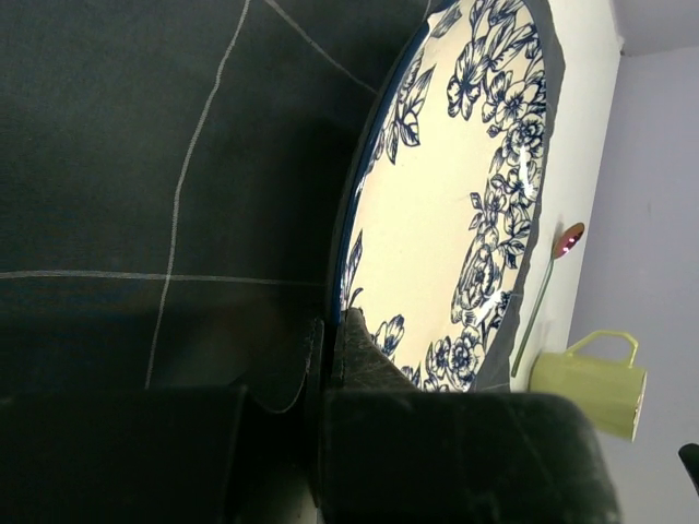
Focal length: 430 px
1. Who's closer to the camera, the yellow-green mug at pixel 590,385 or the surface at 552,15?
surface at 552,15
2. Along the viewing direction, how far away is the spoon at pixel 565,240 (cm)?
50.3
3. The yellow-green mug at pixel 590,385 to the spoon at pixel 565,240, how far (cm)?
16.7
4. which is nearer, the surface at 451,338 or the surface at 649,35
surface at 451,338
